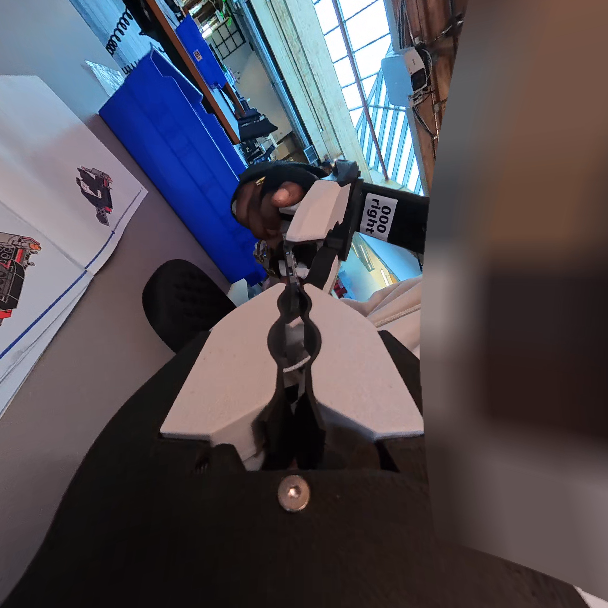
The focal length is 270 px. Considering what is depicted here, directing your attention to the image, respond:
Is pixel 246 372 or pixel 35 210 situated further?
pixel 35 210

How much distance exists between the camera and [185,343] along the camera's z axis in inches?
9.00

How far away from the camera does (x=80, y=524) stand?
4.7cm

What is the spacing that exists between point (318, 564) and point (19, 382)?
0.510ft

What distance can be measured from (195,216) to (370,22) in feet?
20.587

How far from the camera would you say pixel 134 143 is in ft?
1.108

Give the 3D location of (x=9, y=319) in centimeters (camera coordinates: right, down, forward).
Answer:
(-14.6, 0.8, 13.0)

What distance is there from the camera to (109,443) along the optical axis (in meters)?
0.060

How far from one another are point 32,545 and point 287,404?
0.710ft

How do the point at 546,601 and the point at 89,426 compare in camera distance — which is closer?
the point at 546,601

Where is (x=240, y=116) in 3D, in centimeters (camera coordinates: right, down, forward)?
(-58.6, -171.7, 248.9)

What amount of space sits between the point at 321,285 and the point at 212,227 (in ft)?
0.826

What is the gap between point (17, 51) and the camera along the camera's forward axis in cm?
24.4

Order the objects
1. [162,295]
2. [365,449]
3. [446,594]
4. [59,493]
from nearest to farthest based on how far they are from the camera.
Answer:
1. [446,594]
2. [365,449]
3. [59,493]
4. [162,295]

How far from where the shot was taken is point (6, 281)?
5.39 inches

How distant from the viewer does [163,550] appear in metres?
0.042

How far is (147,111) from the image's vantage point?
0.322m

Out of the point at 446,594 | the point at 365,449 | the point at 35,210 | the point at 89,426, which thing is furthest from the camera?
the point at 35,210

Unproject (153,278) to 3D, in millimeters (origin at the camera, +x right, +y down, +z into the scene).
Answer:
(-137, -23, 243)

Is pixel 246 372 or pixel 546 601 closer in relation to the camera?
pixel 546 601

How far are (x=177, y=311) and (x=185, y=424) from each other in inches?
7.38

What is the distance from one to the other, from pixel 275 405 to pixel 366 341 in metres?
0.038

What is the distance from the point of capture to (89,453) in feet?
0.191
